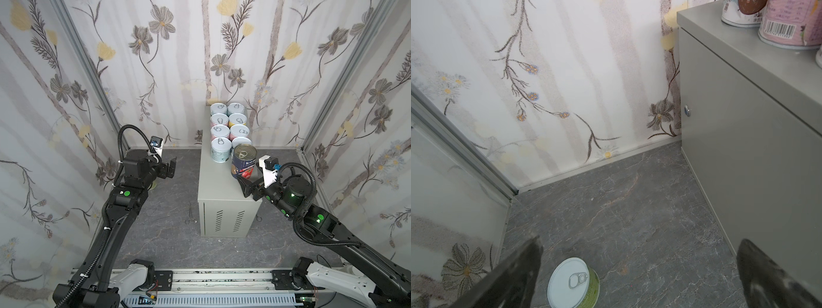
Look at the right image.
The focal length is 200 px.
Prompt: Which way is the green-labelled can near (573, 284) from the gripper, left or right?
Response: left

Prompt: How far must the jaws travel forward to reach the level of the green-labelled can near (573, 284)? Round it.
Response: 14 cm

